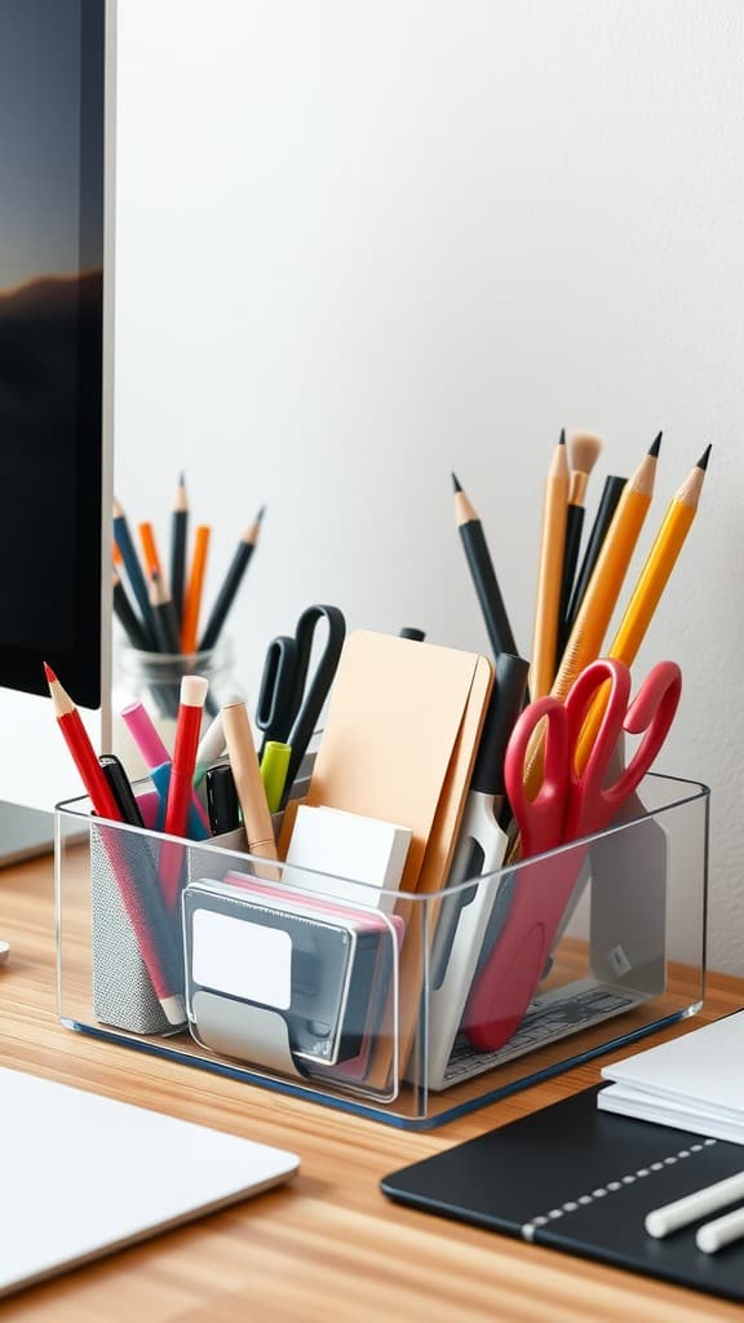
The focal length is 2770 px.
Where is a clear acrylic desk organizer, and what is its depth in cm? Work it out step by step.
Position in the image: (406, 977)
Edge pixels: (61, 977), (702, 950)
Apparent span = √((702 − 61)² + (977 − 950)²) = 642 px
True span ≈ 27.3 cm
Distance from the camera = focal length × true span ÷ apparent span = 2770 × 27.3 ÷ 642 = 117.8 cm
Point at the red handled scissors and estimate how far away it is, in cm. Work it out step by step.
Position in the image: (565, 822)
Edge pixels: (477, 1047), (625, 666)
Apparent span = √((625 − 477)² + (1047 − 666)²) = 409 px
True span ≈ 17.0 cm
Distance from the camera = focal length × true span ÷ apparent span = 2770 × 17.0 ÷ 409 = 115.1 cm
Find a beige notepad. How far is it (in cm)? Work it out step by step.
Position in the image: (403, 773)
Edge pixels: (382, 1087), (403, 642)
Apparent span = √((403 − 382)² + (1087 − 642)²) = 445 px
True span ≈ 18.5 cm
Distance from the camera = focal length × true span ÷ apparent span = 2770 × 18.5 ÷ 445 = 115.2 cm
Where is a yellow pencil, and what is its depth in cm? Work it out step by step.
Position in the image: (601, 594)
Edge pixels: (527, 792), (659, 433)
Apparent span = √((659 − 527)² + (792 − 433)²) = 382 px
True span ≈ 16.7 cm
Distance from the camera = focal length × true span ÷ apparent span = 2770 × 16.7 ÷ 382 = 121.1 cm
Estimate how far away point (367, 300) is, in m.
1.420
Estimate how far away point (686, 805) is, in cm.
123.2
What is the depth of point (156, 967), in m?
1.169
